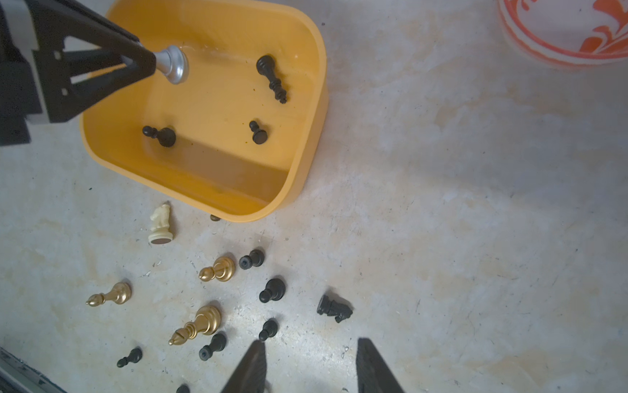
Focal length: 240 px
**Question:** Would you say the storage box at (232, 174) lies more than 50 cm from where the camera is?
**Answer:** no

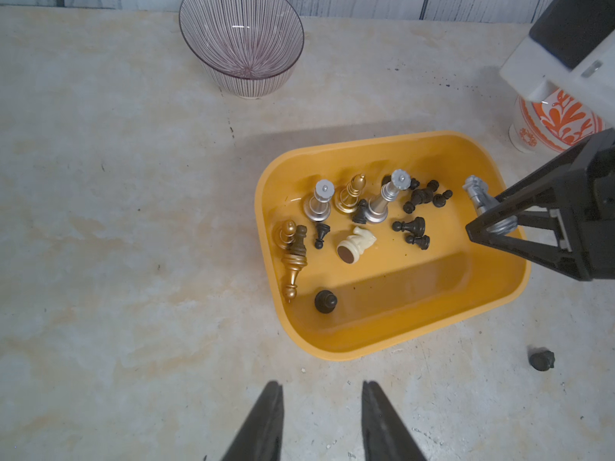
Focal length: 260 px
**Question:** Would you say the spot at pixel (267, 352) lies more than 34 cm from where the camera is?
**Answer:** no

